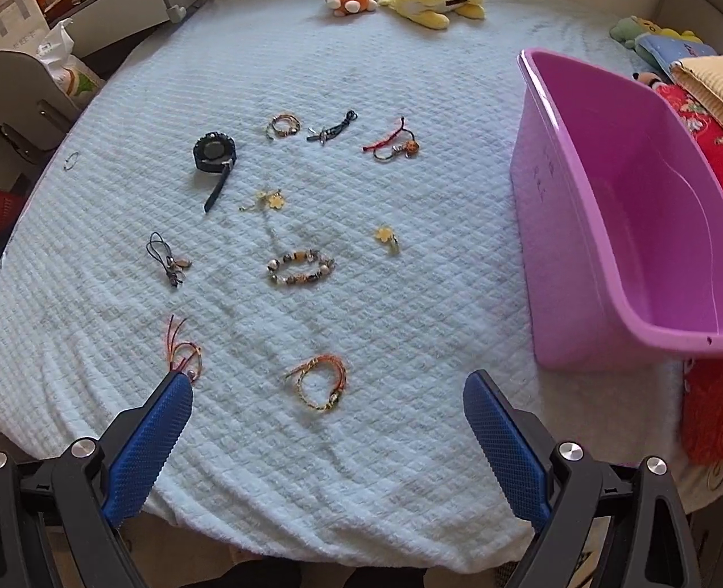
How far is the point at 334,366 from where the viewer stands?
1.184 ft

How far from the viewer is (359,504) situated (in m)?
0.297

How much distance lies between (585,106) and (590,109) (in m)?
0.011

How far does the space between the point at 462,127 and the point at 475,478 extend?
0.486m

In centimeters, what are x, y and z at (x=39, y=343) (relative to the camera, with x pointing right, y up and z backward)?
(-51.0, -8.4, -37.7)

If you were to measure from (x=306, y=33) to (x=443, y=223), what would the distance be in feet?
1.996

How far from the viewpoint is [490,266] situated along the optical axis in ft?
1.306

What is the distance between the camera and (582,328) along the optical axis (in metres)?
0.236

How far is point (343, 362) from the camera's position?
1.188 feet

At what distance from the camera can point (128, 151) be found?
1.720 ft

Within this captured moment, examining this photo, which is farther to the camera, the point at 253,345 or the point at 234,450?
the point at 253,345

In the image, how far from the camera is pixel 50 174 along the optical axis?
1.749ft

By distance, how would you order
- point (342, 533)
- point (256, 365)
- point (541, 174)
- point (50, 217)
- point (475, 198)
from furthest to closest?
1. point (50, 217)
2. point (475, 198)
3. point (256, 365)
4. point (541, 174)
5. point (342, 533)

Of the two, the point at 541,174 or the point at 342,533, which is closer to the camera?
the point at 342,533

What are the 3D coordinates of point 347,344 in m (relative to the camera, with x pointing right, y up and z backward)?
(-0.015, -0.053, -0.370)

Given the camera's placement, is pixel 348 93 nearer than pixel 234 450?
No

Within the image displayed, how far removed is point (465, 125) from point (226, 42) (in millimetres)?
645

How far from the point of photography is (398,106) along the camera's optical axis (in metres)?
0.515

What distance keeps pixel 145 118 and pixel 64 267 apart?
1.164 feet

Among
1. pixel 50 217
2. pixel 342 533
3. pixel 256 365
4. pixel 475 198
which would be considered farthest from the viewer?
pixel 50 217

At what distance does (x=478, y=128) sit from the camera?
49.0 centimetres

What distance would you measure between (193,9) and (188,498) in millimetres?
1371

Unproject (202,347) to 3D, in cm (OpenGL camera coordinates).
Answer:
(-18.3, -6.3, -37.4)
